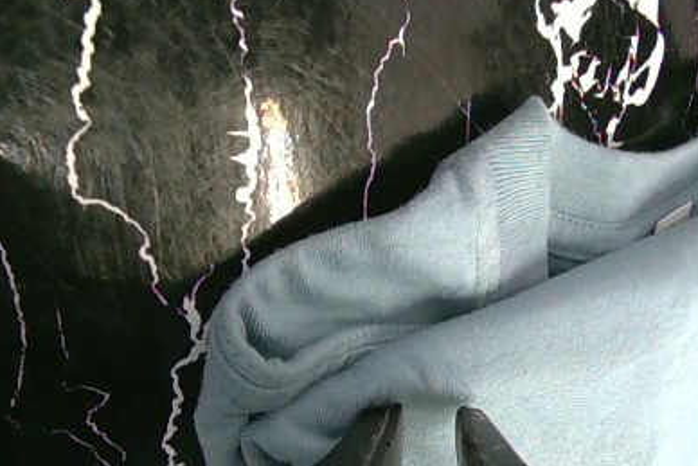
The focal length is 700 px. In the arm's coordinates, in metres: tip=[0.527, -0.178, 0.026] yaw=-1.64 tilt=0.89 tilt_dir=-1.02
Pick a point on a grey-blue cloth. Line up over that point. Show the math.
Grey-blue cloth: at (641, 358)
Spot straight below the gripper: (421, 419)
Error right in the picture ≈ 0.060 m
Error up in the picture ≈ 0.000 m
Picture right, in the arm's axes = (cos(yaw), sin(yaw)) = (cos(-1.64), sin(-1.64)) = (-0.069, -0.998)
Picture up, in the arm's axes = (-sin(yaw), cos(yaw)) = (0.998, -0.069)
Move = error right × picture right + error up × picture up = 0.060 × (-0.069, -0.998) + 0.000 × (0.998, -0.069) = (-0.004, -0.060) m
Goal = tip + move = (0.527, -0.178) + (-0.004, -0.060) = (0.523, -0.238) m
Distance to move = √((-0.004)² + (-0.060)²) = 0.060 m
Lined up before moving (within 0.02 m)? 0.060 ≥ 0.02, so no
